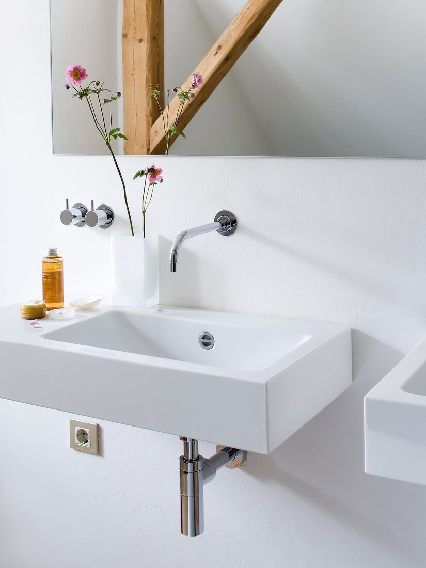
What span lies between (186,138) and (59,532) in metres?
1.17

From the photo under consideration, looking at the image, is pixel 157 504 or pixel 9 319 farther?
pixel 157 504

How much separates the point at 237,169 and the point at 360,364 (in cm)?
51

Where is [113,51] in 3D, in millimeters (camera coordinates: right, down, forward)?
(-247, -576, 1469)

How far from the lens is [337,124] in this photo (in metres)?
1.22

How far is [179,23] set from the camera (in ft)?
4.49

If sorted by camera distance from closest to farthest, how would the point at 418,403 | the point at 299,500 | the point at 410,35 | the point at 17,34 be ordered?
the point at 418,403 → the point at 410,35 → the point at 299,500 → the point at 17,34

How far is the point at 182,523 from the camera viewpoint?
1256 millimetres

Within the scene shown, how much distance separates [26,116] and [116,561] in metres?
1.25

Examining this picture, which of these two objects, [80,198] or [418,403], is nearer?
[418,403]

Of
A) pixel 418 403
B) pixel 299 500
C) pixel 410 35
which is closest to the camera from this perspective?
pixel 418 403

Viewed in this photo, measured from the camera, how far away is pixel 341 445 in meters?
1.29

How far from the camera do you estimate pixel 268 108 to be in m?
1.28

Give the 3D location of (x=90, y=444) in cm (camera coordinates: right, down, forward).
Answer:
(-34, 44, 163)

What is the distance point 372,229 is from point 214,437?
55cm

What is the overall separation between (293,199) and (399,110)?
276mm

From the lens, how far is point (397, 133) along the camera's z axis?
3.81 ft

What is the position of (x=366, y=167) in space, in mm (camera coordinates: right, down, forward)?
(312, -237, 1201)

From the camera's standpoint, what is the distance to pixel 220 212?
4.50 ft

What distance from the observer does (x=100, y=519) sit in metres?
1.65

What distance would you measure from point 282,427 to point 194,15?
94cm

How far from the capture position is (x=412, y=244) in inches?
46.3

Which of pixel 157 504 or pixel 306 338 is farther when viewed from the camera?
pixel 157 504
